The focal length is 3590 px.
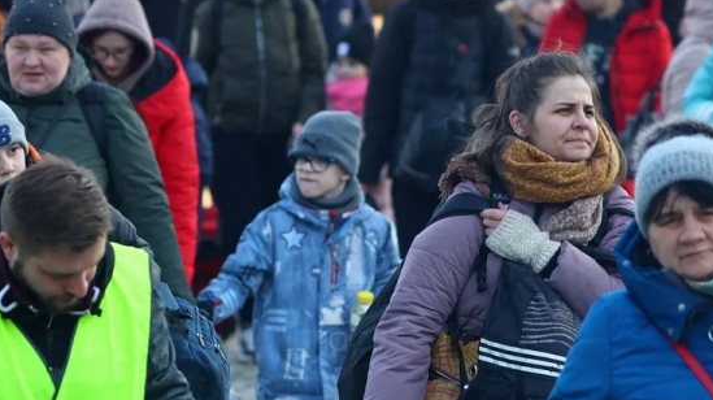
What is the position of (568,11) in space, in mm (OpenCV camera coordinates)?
(1162, -1037, 19743)

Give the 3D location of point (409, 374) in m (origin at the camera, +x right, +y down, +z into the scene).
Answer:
(0.13, 0.42, 8.67)

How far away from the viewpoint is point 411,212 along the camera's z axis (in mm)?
17120

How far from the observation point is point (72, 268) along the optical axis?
23.9 feet

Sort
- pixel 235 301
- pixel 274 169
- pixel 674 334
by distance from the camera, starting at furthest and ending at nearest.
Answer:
pixel 274 169 > pixel 235 301 > pixel 674 334

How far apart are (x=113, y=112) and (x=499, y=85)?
280 cm

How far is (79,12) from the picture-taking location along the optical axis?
671 inches

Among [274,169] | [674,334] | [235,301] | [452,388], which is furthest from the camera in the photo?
[274,169]

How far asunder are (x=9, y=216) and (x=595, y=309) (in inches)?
47.7

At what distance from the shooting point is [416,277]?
8.76m

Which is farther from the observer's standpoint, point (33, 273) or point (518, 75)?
point (518, 75)

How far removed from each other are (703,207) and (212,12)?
11592 mm

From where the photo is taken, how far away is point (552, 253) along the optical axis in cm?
868

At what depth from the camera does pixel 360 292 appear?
12.8 meters

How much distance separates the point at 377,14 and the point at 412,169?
1027 inches

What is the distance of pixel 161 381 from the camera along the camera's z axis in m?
7.88

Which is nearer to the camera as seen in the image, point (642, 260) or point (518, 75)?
point (642, 260)

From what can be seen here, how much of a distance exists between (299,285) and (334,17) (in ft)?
29.3

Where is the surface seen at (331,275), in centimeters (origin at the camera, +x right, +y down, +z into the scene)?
(-9, 27, 1283)

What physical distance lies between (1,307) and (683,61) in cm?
1080

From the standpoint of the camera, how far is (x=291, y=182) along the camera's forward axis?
13216mm

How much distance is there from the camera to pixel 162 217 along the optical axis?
39.6 ft

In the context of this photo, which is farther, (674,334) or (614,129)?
(614,129)
